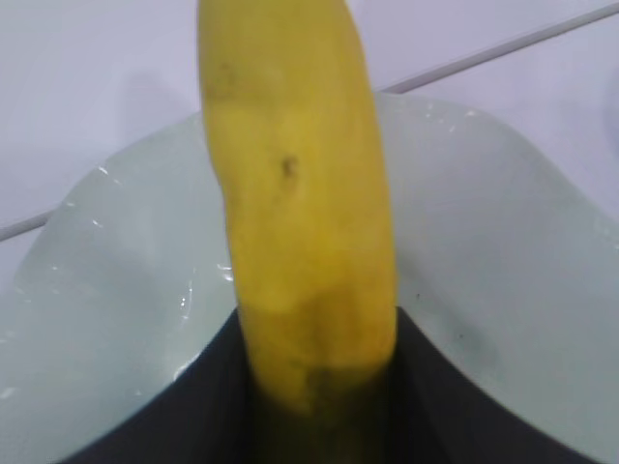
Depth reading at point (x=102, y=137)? 9.3 in
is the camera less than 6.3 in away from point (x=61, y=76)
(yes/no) No
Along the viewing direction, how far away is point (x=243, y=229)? 3.3 in
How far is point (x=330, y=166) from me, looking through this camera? 3.1 in
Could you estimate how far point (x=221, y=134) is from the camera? 3.2 in
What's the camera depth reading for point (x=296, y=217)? 3.1 in
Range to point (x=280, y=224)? 3.2 in
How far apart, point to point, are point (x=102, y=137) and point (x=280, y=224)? 7.4 in
